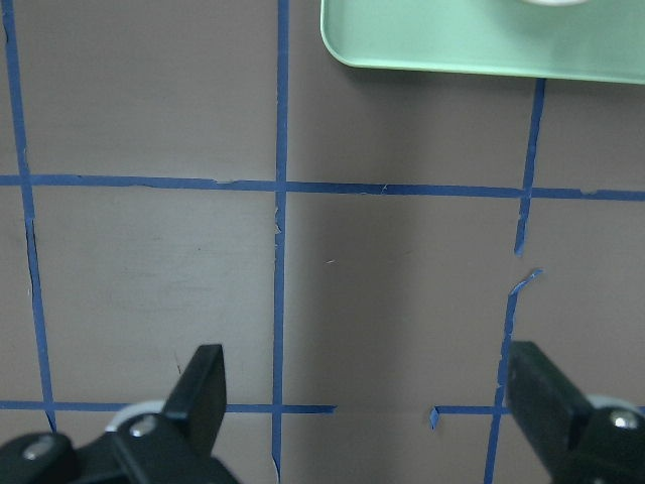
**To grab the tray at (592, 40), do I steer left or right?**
Right, no doubt.

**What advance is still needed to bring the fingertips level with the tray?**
About 31.6 cm, forward only.

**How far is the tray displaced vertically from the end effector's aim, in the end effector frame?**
That's 16.1 cm up, gripper frame.

